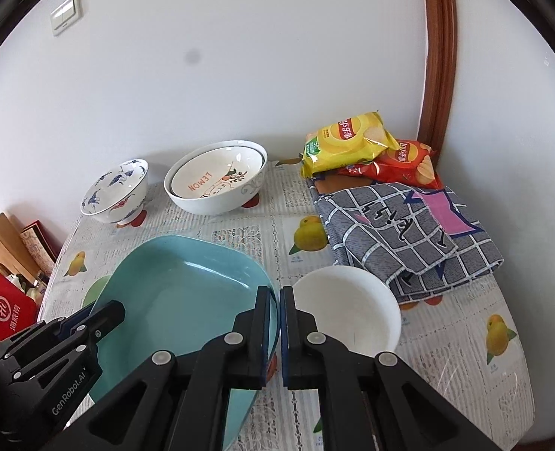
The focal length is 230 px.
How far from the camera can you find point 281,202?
41.3 centimetres

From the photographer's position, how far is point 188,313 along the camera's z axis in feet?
0.517

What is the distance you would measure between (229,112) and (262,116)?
7.1 cm

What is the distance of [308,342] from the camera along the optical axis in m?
0.074

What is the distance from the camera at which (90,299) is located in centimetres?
26.6

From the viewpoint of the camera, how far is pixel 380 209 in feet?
1.047

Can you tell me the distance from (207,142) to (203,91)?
0.121m

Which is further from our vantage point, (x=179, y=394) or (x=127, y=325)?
(x=127, y=325)

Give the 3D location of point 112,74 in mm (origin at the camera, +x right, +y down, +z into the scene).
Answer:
(-352, -333, 321)

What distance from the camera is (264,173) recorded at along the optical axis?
0.380 m

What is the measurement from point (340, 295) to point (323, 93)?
41.5 cm

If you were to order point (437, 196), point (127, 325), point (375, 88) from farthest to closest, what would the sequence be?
point (375, 88) → point (437, 196) → point (127, 325)

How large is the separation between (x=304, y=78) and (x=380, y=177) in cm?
25.7

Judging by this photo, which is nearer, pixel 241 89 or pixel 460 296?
pixel 460 296

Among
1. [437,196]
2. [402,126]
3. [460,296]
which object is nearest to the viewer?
[460,296]

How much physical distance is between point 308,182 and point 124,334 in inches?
15.40

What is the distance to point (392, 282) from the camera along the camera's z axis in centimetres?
25.7

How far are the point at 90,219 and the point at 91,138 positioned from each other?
0.210 meters

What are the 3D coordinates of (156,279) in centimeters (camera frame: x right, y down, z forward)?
(-10.2, 4.4, 17.2)

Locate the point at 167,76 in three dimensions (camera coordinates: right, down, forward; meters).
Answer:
(-0.224, -0.310, 0.363)

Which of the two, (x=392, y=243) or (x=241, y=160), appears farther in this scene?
(x=241, y=160)

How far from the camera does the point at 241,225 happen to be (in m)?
0.373

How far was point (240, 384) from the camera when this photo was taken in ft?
0.204
